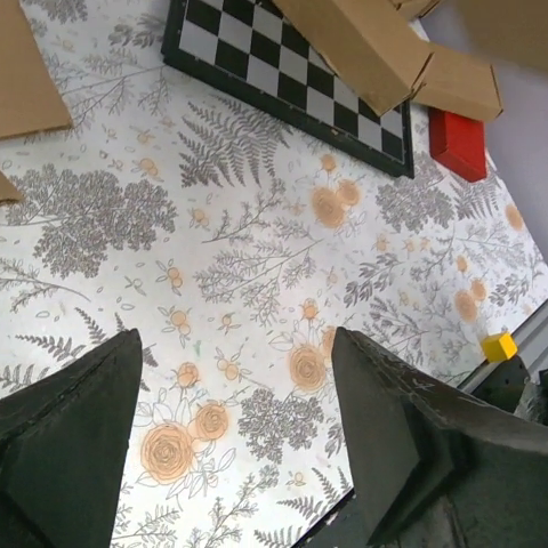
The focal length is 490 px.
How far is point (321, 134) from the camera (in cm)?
51.6
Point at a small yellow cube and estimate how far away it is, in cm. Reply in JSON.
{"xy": [500, 348], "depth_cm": 56.1}
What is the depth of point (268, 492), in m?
0.379
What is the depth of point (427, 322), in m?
0.537
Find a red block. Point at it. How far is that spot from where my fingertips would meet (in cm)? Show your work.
Where the fingertips would meet: at (238, 341), depth ≈ 14.9 cm
Red block: at (456, 131), depth ≈ 64.2 cm
Ahead = object depth − fingertip depth = 64.2 − 14.9 = 49.3 cm
Right of the fingertips ≈ 27.9 cm
Down from the fingertips ≈ -21.3 cm
Distance = √(ahead² + right² + down²) = √(49.3² + 27.9² + (-21.3)²) = 60.5 cm
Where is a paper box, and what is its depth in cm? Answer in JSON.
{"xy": [395, 69], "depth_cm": 52.3}
